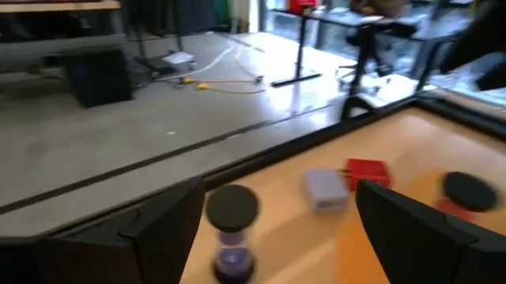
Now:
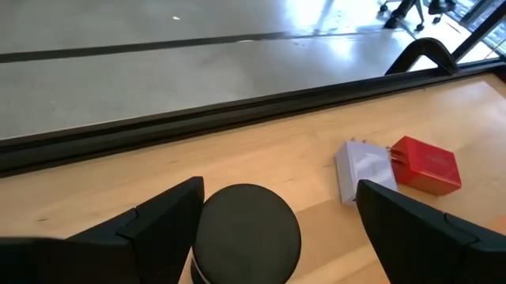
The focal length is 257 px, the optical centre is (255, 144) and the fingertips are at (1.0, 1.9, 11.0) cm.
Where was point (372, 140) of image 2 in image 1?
[326, 167]
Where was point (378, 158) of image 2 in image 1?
[330, 177]
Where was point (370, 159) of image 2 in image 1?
[324, 179]
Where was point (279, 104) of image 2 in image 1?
[253, 161]
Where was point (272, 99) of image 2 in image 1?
[248, 159]
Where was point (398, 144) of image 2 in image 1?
[346, 165]
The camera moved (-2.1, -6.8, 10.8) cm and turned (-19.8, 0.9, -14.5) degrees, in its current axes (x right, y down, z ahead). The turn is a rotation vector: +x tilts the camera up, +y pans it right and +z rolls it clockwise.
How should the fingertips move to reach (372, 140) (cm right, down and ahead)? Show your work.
Match in image 1: (326, 167)
Lens distortion: small
With the camera's turn undone = (326, 167) rotated by (19.8, -0.9, 14.5) degrees = (326, 95)
Shift in x = 326 − 372 = -46 px
Pixels from centre = 326 − 255 = 71 px
Depth = (focal length × move right − pixels from centre × move ahead) / shift = (257 × (-2.1) − 71 × 10.8) / (-46) = (-539.7 − 766.8) / (-46) = -1306.5 / (-46) = 28.4 cm
Right of the camera = (x − centre x) × depth / focal length = (372 − 255) × 28.4 / 257 = 12.9 cm
Down from the camera = (y − centre y) × depth / focal length = (140 − 144) × 28.4 / 257 = -0.4 cm
Offset = (right, down, depth) − fingertips = (12.9, -0.4, 28.4) − (1.0, 1.9, 11.0) = (11.9, -2.3, 17.4) cm
Would closing now pinch that exact spot? no
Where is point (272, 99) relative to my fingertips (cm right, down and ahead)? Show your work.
Match in image 1: (248, 159)
Lens distortion: small
With the camera's turn undone = (248, 159) rotated by (19.8, -0.9, 14.5) degrees = (252, 66)
Shift in y = 66 − 99 = -33 px
Pixels from centre = 66 − 144 = -78 px
Depth = (focal length × move down − pixels from centre × move ahead) / shift = (257 × (-6.8) − (-78) × 10.8) / (-33) = (-1747.6 − (-842.4)) / (-33) = -905.2 / (-33) = 27.4 cm
Right of the camera = (x − centre x) × depth / focal length = (272 − 255) × 27.4 / 257 = 1.8 cm
Down from the camera = (y − centre y) × depth / focal length = (99 − 144) × 27.4 / 257 = -4.8 cm
Offset = (right, down, depth) − fingertips = (1.8, -4.8, 27.4) − (1.0, 1.9, 11.0) = (0.8, -6.7, 16.4) cm
Would closing now pinch that exact spot? no
